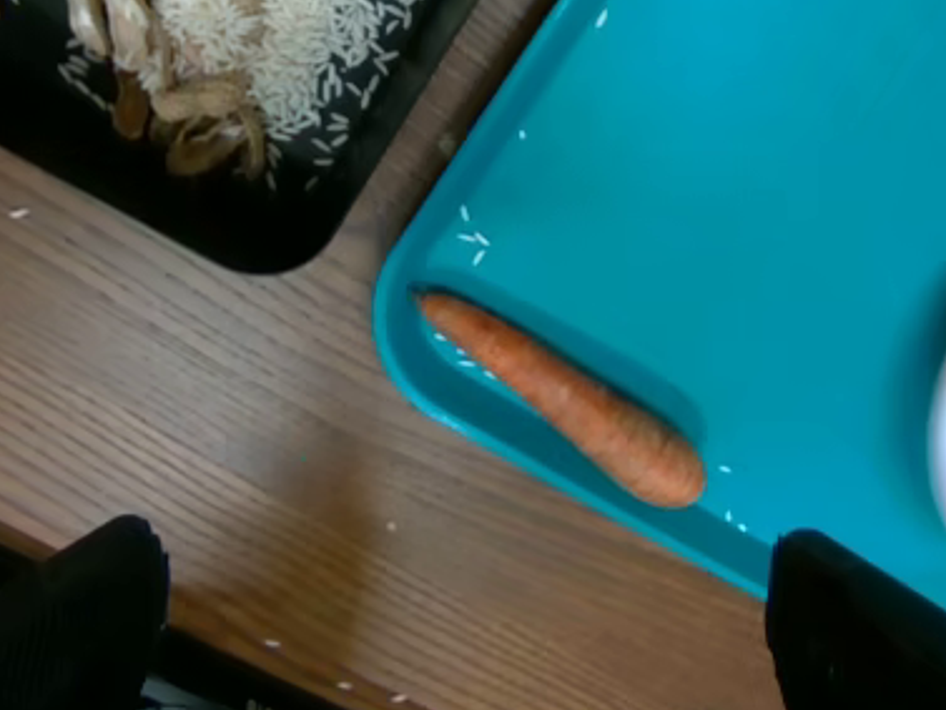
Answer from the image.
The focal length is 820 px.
Is 'go left' good advice for getting the gripper to the carrot, judging by the camera view? Answer: no
To push the carrot off the nearer of the photo's left and right edges, which side of it do I poke, right or left? Answer: left
